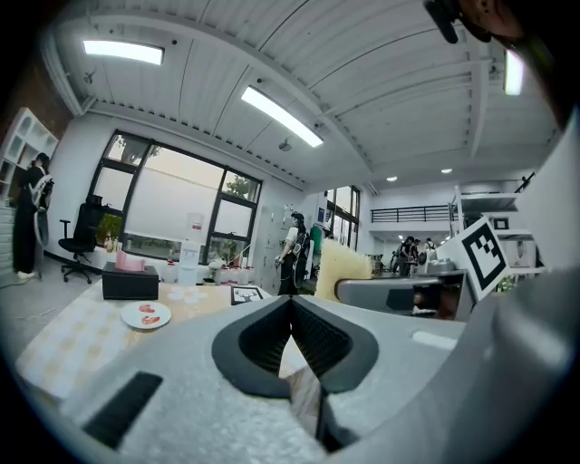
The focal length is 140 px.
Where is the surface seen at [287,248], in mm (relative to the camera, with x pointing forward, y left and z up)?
(2088, 35, -317)

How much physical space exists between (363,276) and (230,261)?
3028 millimetres

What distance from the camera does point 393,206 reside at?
4.884m

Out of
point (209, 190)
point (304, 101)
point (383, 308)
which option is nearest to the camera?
point (383, 308)

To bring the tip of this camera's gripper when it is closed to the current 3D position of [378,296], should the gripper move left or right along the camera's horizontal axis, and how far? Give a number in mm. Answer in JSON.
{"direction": "right", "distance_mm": 75}

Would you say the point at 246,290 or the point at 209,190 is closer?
the point at 246,290

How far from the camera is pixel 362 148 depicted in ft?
6.924

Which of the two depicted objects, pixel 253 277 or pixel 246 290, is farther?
pixel 253 277

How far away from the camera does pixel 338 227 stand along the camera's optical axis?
494.6cm

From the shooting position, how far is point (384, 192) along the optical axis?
5193mm

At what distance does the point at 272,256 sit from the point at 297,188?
2174mm

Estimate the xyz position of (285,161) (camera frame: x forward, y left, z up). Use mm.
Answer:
(3048, 96, 1572)

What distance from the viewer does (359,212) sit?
5.175 meters

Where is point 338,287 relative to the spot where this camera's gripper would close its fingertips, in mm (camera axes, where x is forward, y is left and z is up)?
(28, -45, -12)

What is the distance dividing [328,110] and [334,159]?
137.5 cm

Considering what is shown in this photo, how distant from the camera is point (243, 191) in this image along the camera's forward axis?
319.1cm

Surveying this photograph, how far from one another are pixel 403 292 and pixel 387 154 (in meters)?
3.012

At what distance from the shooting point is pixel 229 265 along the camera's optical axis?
261.2 centimetres

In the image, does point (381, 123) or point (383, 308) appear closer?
point (383, 308)

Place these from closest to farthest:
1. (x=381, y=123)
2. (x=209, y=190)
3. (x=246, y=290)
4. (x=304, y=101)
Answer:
(x=246, y=290), (x=304, y=101), (x=381, y=123), (x=209, y=190)

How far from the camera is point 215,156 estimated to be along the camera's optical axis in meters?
2.554

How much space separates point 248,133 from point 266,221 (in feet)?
5.845

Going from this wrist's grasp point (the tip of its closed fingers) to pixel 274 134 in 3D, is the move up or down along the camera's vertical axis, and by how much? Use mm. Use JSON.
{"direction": "up", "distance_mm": 1764}

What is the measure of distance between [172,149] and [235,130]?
1.391 m

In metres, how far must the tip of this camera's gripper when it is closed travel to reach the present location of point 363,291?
0.065

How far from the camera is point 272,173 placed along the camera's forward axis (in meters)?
3.255

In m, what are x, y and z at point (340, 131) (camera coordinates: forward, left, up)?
(1.660, -0.719, 1.381)
